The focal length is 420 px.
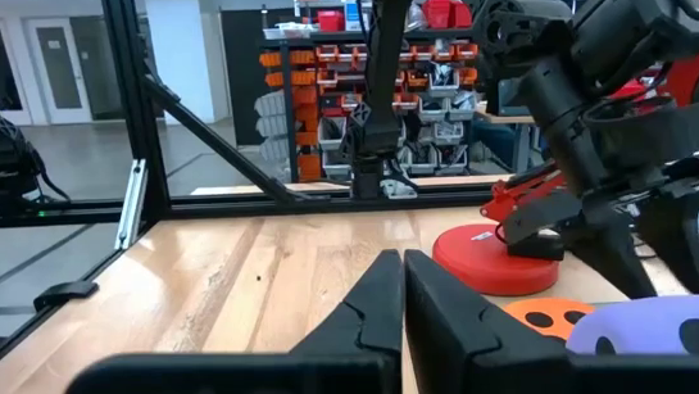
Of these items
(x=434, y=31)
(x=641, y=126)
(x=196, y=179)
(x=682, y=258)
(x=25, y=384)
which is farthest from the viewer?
(x=196, y=179)

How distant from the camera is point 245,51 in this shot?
3818 mm

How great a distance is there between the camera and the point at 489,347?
0.058m

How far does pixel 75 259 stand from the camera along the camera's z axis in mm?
2480

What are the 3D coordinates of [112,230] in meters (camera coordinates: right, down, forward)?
(-0.386, 0.054, 0.683)

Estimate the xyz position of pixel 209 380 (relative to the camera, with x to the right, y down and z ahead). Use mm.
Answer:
(-12, 16, 35)

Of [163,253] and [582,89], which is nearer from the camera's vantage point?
[582,89]

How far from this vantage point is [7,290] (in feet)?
7.107

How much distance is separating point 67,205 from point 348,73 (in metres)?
1.845

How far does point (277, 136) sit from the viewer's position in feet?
8.769

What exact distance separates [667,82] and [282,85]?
92.98 inches

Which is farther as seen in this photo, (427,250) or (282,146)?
(282,146)

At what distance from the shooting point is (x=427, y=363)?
79mm

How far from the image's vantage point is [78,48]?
15.232 ft

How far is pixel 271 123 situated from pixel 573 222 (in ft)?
8.149

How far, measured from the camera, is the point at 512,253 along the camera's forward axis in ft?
1.537

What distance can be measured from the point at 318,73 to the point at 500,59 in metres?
2.160

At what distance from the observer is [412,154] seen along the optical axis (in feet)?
7.438

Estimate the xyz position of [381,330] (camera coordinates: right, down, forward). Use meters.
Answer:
(0.005, 0.021, 0.064)

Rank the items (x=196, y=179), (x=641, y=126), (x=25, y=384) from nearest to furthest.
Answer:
(x=641, y=126) < (x=25, y=384) < (x=196, y=179)

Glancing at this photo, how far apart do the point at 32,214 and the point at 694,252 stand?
894mm

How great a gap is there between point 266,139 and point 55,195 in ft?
6.619

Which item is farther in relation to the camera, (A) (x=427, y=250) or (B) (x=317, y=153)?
(B) (x=317, y=153)
